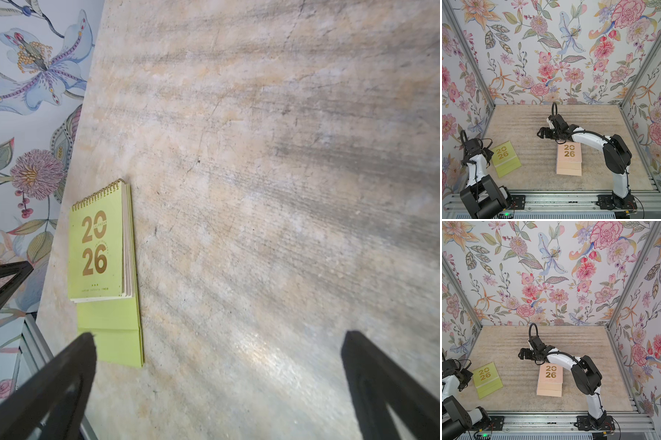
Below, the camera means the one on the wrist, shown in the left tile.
**How long is a straight line from the fingertips to the yellow-green calendar seen at column 96, row 251? Use millimetres. No need to be exact. Format: JSON**
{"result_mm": 293}

